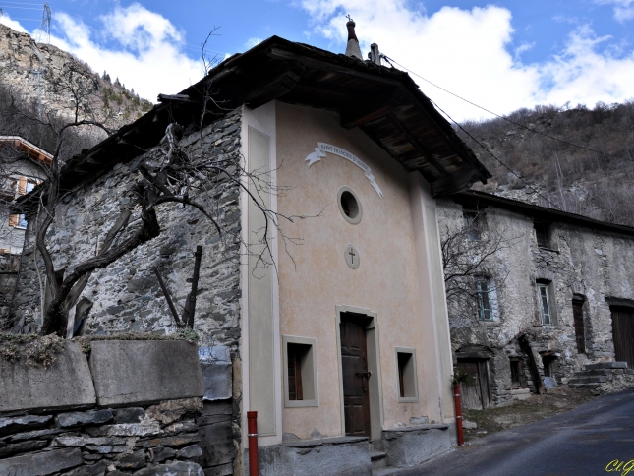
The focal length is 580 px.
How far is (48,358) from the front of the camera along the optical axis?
4.12m

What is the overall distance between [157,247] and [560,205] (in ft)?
108

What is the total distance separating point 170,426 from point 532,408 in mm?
10397

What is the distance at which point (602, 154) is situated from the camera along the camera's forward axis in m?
40.3

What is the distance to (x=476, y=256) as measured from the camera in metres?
14.8

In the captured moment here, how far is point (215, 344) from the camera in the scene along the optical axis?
6123 millimetres

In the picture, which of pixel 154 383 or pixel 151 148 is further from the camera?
pixel 151 148

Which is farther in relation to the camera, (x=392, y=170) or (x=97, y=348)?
(x=392, y=170)

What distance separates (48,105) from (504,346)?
108 ft

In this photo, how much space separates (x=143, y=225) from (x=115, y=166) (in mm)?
2471

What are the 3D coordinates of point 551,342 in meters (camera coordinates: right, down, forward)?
(6.35, 2.83, 15.73)

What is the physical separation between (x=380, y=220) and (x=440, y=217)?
18.7 feet

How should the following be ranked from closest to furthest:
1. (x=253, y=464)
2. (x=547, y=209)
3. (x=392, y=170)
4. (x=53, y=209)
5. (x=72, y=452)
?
(x=72, y=452), (x=253, y=464), (x=53, y=209), (x=392, y=170), (x=547, y=209)

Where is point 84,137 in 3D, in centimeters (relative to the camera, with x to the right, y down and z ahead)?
(-1131, -489, 2776)

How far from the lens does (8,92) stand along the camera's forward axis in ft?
86.6

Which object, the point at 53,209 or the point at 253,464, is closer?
the point at 253,464

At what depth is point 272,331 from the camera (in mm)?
6319

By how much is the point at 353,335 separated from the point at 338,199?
1.93 m

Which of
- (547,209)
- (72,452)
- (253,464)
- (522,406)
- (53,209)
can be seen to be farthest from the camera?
(547,209)

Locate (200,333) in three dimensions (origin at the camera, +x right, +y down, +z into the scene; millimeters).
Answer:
(-1292, 1058, 6341)

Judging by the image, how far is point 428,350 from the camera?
9.27 meters

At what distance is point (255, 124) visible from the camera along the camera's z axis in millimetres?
6927

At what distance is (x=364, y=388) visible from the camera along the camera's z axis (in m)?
8.05
